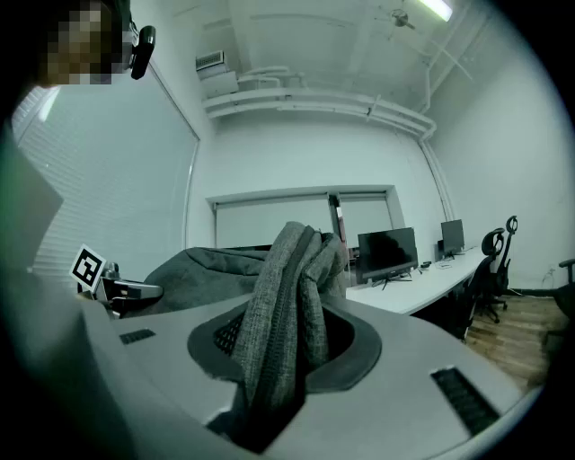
[request] Compare the depth of the spot at (197, 265) and the spot at (331, 137). Which is farther? Return JSON.
[reply] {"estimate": "spot at (331, 137)"}
[request] Checking: how far is the spot at (221, 256) from my camera right now? [metres] Roughly is fine. Return JSON.
[reply] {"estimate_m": 0.3}
[request] Need depth of the spot at (325, 130) from the camera. [metres] Roughly is fine. Return JSON.
[reply] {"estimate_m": 1.5}
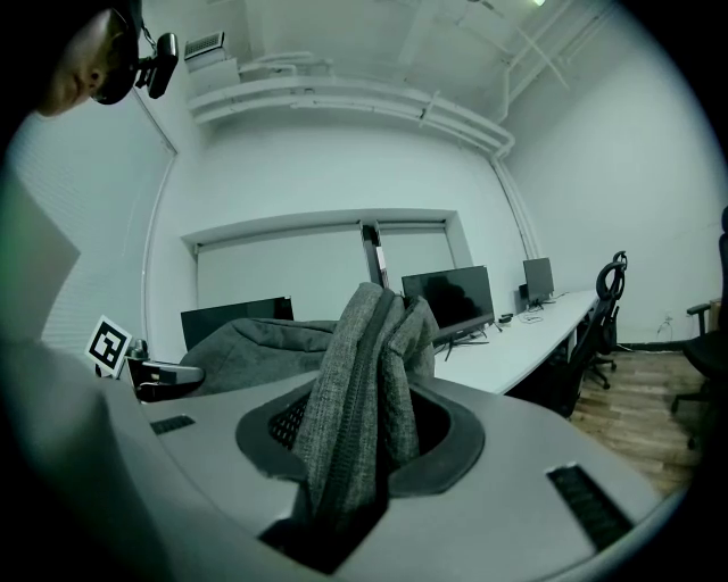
[request] Compare the depth of the spot at (518, 275) and the spot at (218, 197). Which is farther? Return JSON.
[reply] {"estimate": "spot at (518, 275)"}
[request] Checking: how far is the spot at (463, 279) from my camera right now? [metres] Roughly is fine. Return JSON.
[reply] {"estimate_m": 0.9}
[request] Need depth of the spot at (358, 167) from the camera. [metres] Roughly is fine. Return JSON.
[reply] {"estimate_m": 1.2}
